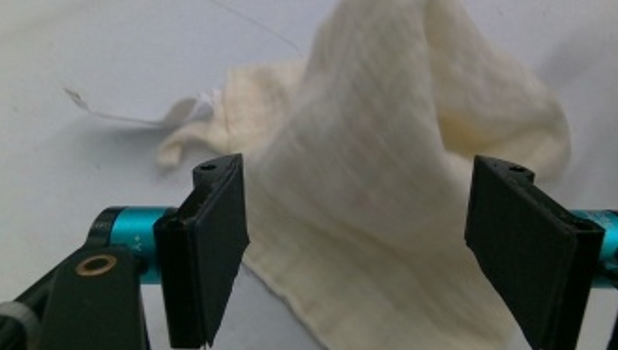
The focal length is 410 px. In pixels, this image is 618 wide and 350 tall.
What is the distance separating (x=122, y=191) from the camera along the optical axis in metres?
0.206

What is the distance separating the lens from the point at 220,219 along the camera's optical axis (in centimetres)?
8.1

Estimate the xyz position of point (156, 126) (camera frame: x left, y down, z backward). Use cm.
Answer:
(8.8, -2.8, -23.5)

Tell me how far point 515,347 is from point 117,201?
0.190 meters

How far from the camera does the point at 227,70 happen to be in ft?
0.878

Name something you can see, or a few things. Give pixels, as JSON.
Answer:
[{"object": "cloth", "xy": [390, 184]}]

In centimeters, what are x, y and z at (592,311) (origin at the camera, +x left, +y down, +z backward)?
(-12.0, 5.8, -16.9)

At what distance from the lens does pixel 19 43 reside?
0.284 m

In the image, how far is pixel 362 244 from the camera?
7.17 inches

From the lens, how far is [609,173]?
216mm

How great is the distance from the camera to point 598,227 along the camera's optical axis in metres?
0.066

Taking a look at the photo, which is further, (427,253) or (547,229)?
(427,253)

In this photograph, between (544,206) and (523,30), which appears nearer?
(544,206)

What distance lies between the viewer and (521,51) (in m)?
0.287

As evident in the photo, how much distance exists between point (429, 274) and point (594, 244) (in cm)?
11.7

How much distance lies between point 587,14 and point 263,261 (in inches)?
13.07

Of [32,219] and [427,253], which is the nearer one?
[427,253]

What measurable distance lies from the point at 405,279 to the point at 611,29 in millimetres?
285
